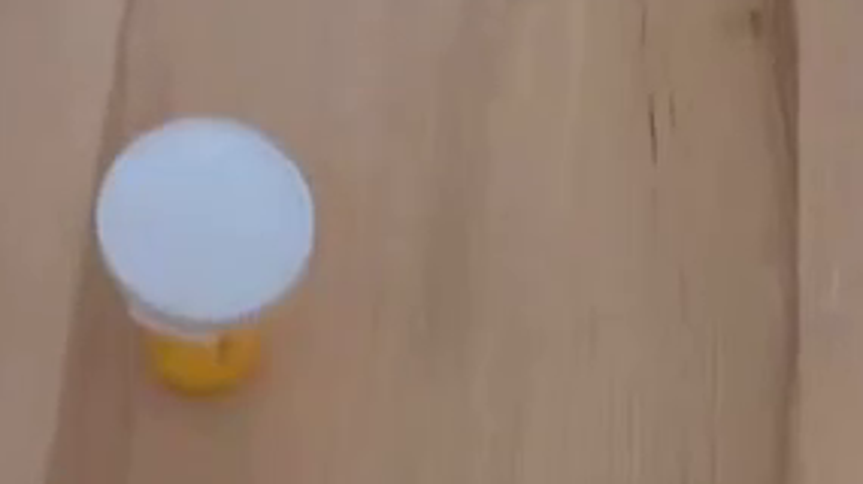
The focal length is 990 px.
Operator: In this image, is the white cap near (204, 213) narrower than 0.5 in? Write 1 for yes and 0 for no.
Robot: 0
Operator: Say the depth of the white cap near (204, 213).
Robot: About 0.120 m
